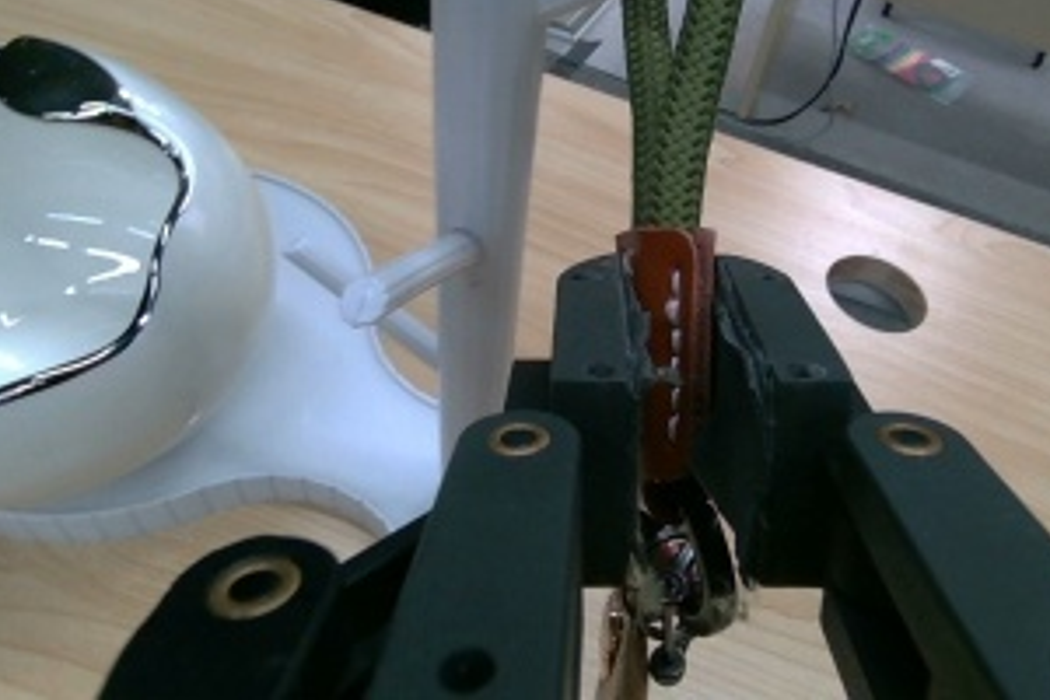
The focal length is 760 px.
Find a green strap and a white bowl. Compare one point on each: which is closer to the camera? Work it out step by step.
Green strap: at (677, 75), depth ≈ 9.2 cm
White bowl: at (71, 250), depth ≈ 25.4 cm
Depths: 9.2 < 25.4
Answer: green strap
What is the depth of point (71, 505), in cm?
22.9
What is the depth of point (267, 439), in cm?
25.4
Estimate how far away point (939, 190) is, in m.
1.592
